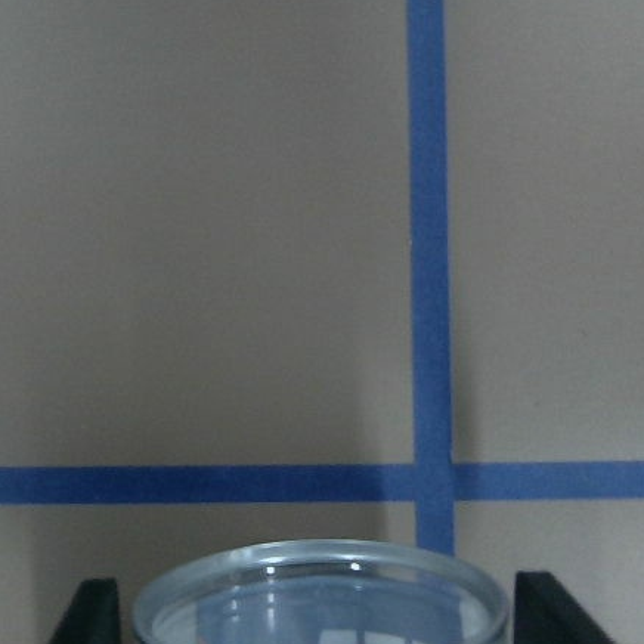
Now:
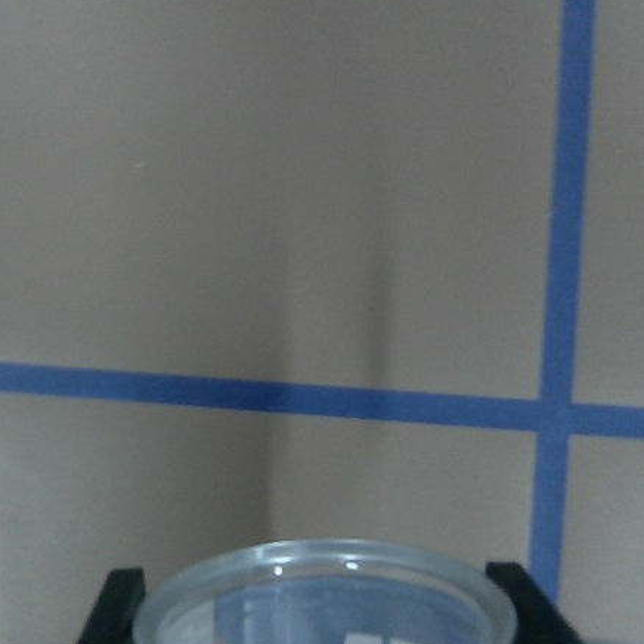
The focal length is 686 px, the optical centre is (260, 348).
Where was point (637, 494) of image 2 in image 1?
[536, 565]
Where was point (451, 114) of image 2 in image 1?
[288, 132]
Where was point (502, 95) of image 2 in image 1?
[346, 108]
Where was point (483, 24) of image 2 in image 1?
[318, 27]
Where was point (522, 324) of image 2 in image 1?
[388, 374]
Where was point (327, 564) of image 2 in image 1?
moved
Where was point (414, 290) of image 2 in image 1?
[259, 341]
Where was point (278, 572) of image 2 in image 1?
moved
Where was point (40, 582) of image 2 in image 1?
out of view
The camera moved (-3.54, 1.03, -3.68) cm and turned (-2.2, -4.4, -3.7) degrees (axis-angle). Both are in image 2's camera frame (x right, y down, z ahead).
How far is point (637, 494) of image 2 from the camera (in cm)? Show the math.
Same point in image 1: (536, 565)
Lens distortion: small
Corrected for the turn = (536, 565) rotated by (2.2, 4.4, 3.7) degrees = (581, 563)
Shift in y = 563 - 494 = 69 px
Pixels from centre = 563 - 348 = 215 px
Depth = (focal length * move down - pixels from centre * move ahead) / shift = (686 * 1.03 - 215 * (-3.68)) / 69 = (706.58 - (-791.2)) / 69 = 1497.78 / 69 = 21.7 cm
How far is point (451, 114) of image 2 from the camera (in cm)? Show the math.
Same point in image 1: (288, 132)
Lens distortion: small
Corrected for the turn = (288, 132) rotated by (2.2, 4.4, 3.7) degrees = (357, 105)
Shift in x = 357 - 451 = -94 px
Pixels from centre = 357 - 260 = 97 px
Depth = (focal length * move right - pixels from centre * move ahead) / shift = (686 * (-3.54) - 97 * (-3.68)) / (-94) = (-2428.44 - (-356.96)) / (-94) = -2071.48 / (-94) = 22.0 cm
